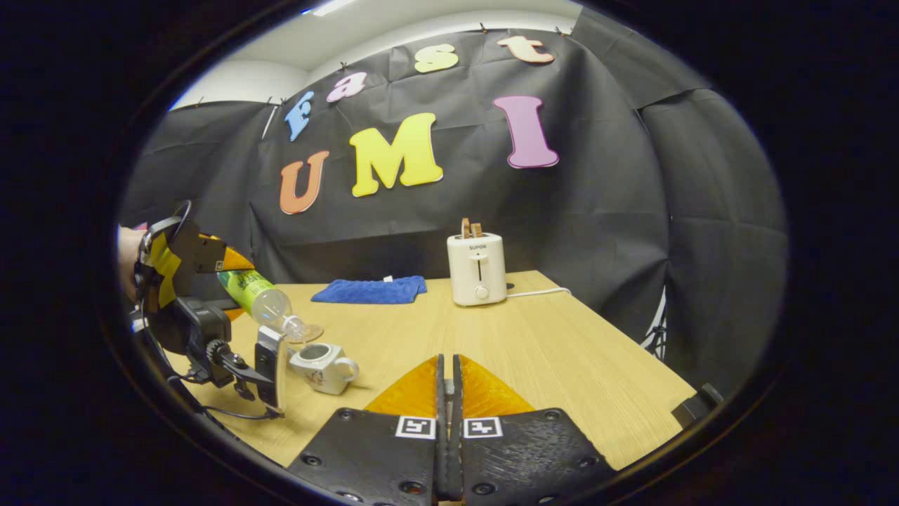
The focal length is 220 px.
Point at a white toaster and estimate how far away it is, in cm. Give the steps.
Pixel: (475, 251)
Endpoints: (450, 271), (504, 266)
Span in pixels = sqrt((504 - 450)^2 + (271 - 266)^2) = 54 px
True span ≈ 12.0 cm
Depth = focal length * true span / span in pixels = 220 * 12.0 / 54 = 48.9 cm
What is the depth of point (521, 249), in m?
0.695
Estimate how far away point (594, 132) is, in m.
0.494
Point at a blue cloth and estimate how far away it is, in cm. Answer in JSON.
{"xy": [351, 292], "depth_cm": 62.3}
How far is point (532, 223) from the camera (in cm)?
65.4
